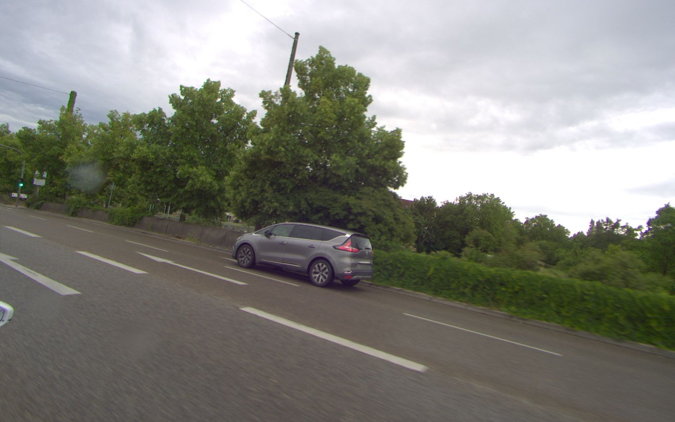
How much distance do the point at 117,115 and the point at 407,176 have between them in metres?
24.6

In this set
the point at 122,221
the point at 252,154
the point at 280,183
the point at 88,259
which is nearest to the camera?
the point at 88,259

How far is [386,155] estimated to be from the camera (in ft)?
46.9

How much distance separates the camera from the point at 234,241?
52.8 feet

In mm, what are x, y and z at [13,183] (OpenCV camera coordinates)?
(-39679, -4302, 42323)

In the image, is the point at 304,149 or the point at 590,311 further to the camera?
the point at 304,149

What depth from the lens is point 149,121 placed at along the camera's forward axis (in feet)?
67.4

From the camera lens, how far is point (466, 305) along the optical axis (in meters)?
9.84

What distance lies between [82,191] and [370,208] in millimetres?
30971

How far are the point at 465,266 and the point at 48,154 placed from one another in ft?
118

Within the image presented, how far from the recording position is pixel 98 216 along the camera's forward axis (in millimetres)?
24441

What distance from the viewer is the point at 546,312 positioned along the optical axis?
9170mm

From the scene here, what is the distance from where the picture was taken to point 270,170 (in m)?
14.7

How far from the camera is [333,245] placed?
30.8 feet

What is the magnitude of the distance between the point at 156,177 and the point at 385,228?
14.1 meters

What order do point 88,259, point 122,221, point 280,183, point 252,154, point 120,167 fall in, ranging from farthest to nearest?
point 120,167 > point 122,221 > point 280,183 > point 252,154 > point 88,259

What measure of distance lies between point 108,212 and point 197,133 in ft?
27.6

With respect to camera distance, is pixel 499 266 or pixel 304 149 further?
pixel 304 149

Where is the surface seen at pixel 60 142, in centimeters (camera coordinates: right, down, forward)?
(-2527, -682, 3147)

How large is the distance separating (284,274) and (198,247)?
7041mm

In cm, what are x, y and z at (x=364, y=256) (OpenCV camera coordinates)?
(67, 91, 904)

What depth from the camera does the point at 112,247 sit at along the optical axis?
431 inches
